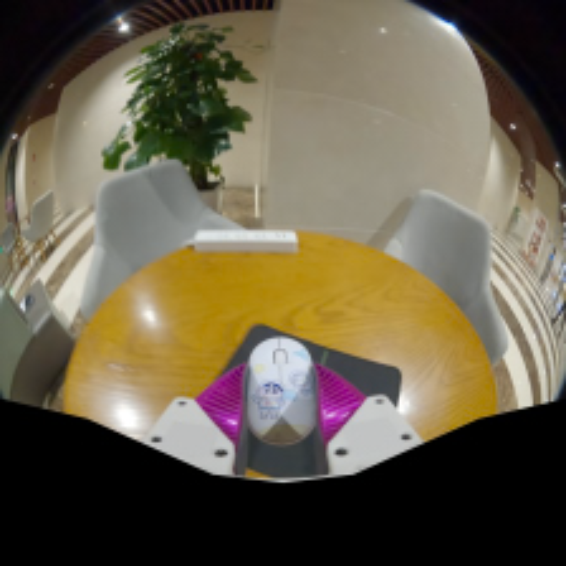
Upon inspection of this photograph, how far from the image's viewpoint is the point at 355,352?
1.019 ft

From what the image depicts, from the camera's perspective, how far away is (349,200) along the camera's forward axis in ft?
3.091

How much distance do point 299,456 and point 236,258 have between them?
0.389 metres

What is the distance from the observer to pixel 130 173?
74.6 centimetres

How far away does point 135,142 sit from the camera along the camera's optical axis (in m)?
0.906

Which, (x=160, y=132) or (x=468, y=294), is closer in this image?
(x=468, y=294)

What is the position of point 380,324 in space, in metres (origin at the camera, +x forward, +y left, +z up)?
(0.354, -0.168, -0.074)

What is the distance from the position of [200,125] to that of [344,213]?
3.761 ft

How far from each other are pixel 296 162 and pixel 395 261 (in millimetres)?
564

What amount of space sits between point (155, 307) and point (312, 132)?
0.806 metres

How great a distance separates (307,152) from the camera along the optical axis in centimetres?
77.5

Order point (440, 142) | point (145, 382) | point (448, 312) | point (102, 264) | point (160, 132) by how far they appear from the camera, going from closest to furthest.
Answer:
point (145, 382) < point (448, 312) < point (102, 264) < point (440, 142) < point (160, 132)

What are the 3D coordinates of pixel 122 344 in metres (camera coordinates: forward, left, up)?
(0.279, 0.264, -0.103)

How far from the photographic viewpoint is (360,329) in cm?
34.4

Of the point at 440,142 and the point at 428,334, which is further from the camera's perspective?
the point at 440,142

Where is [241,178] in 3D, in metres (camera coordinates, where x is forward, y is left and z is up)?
(3.185, 0.665, 1.645)

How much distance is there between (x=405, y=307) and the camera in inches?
15.34

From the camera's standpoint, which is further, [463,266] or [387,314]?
[463,266]

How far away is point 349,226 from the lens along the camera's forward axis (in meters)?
1.035

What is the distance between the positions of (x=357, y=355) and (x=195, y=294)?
0.962 feet

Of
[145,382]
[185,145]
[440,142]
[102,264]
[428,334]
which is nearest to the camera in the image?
[145,382]

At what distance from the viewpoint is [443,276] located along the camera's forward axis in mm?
862

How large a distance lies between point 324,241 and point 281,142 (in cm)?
48.6
